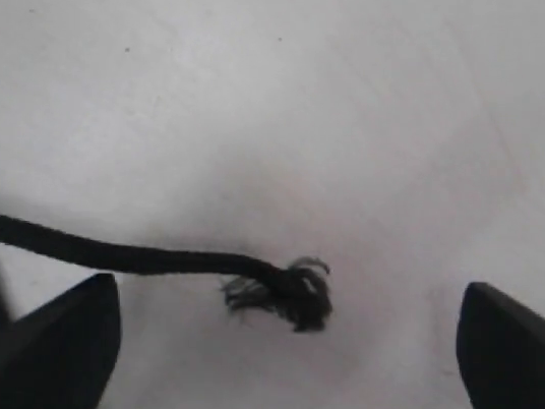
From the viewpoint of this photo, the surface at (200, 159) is 136mm away.
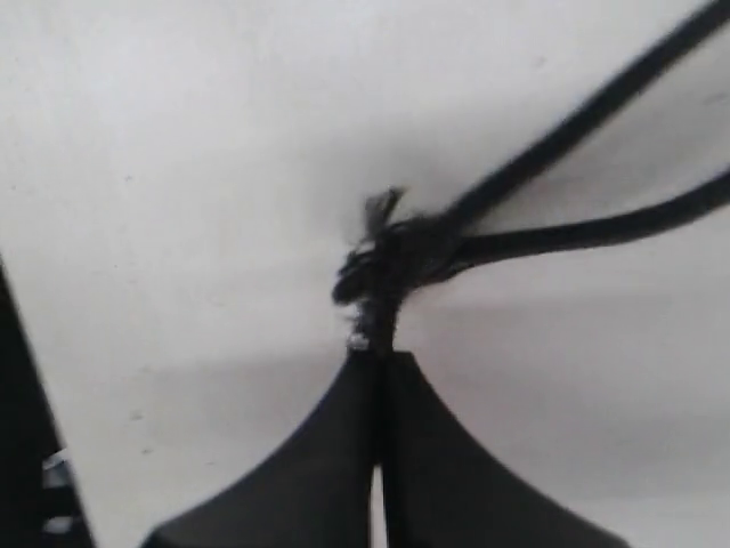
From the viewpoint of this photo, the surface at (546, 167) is 131mm away.
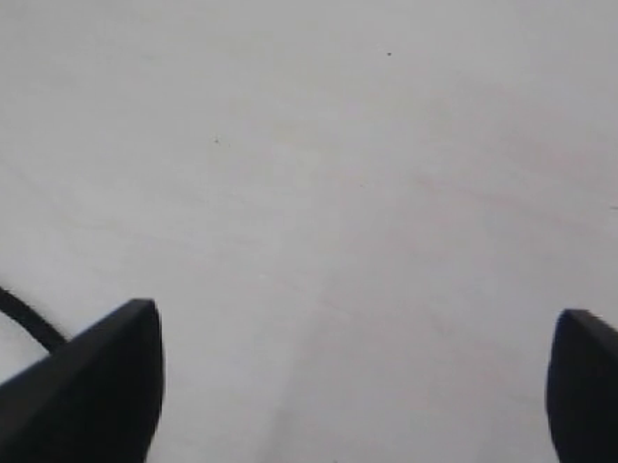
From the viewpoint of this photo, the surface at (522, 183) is 305mm away.
